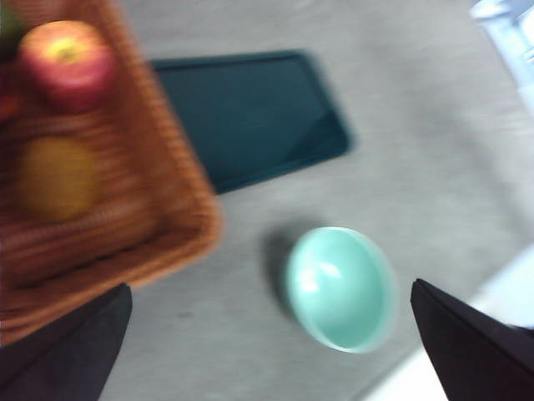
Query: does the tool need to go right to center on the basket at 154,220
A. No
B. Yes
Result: A. No
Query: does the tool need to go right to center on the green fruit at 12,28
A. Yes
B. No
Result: B. No
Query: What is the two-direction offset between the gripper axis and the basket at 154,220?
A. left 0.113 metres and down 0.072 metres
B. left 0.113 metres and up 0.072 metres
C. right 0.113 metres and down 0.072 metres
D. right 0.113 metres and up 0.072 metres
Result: A. left 0.113 metres and down 0.072 metres
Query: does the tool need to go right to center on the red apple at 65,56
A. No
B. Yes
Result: A. No
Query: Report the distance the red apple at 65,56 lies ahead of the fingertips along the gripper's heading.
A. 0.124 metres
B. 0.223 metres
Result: B. 0.223 metres
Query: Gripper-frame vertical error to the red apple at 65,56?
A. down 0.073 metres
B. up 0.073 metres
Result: B. up 0.073 metres
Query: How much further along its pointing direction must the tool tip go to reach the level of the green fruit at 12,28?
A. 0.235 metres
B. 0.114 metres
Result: A. 0.235 metres
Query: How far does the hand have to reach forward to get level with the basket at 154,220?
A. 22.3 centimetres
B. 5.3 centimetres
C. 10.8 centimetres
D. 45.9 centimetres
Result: A. 22.3 centimetres
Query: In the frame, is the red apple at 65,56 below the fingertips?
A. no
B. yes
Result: A. no
